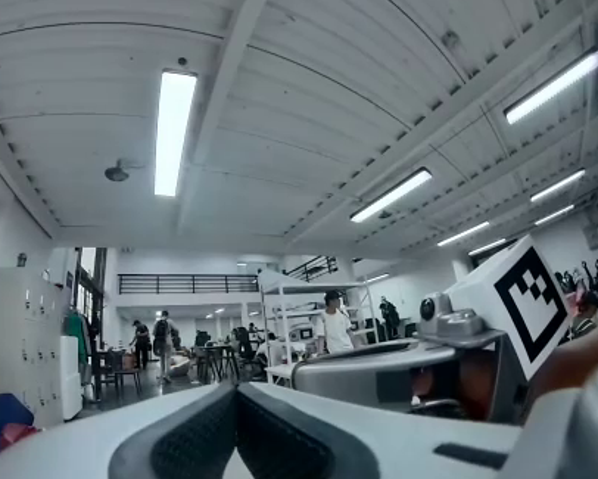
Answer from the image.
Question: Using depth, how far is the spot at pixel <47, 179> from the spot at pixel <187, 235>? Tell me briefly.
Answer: Roughly 207 cm.

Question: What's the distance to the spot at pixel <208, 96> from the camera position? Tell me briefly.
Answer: 139 cm, roughly.

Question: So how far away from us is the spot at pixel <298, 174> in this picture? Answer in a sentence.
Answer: That's 271 cm.

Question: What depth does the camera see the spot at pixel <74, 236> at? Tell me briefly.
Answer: 215 cm.

